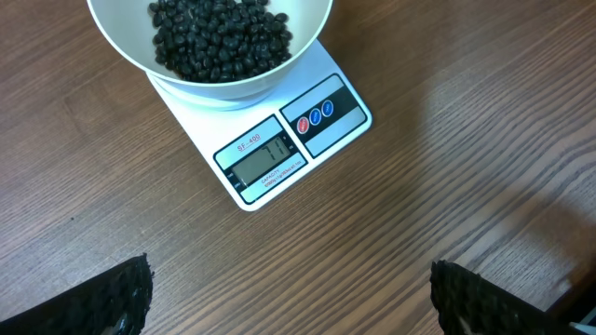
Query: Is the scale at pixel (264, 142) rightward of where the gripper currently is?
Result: no
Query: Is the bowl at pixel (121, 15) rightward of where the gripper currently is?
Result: no
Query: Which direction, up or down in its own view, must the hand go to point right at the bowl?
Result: Go up to aim at the bowl.
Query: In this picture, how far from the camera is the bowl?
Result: 218 mm or so.
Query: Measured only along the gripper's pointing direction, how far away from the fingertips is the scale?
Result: It's 183 mm.
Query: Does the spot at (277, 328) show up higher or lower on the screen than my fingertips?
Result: The spot at (277, 328) is lower in the picture.
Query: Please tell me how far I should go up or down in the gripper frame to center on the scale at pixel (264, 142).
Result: The gripper should go 27 mm down.
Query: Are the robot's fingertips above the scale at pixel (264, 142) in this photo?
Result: No.
